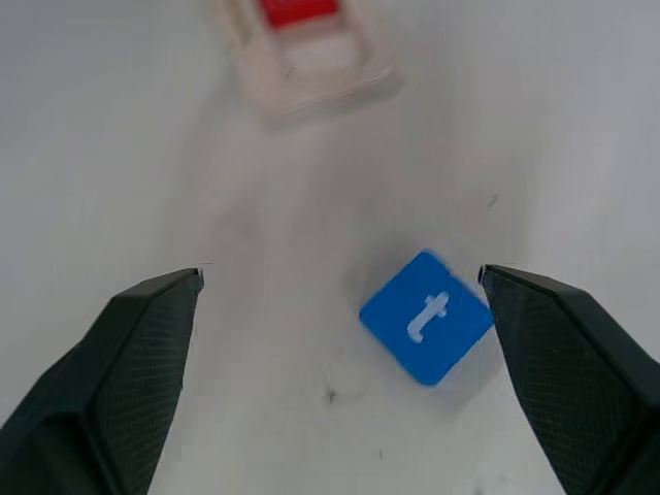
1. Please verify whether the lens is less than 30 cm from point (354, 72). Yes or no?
Yes
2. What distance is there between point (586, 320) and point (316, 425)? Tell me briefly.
Looks like 10.3 cm.
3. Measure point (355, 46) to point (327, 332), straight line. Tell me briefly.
Straight line: 12.2 cm.
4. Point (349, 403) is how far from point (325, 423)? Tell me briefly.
approx 1.1 cm
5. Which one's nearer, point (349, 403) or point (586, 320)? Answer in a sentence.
The nearer one is point (586, 320).
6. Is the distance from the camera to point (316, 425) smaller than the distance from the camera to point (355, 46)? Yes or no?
Yes
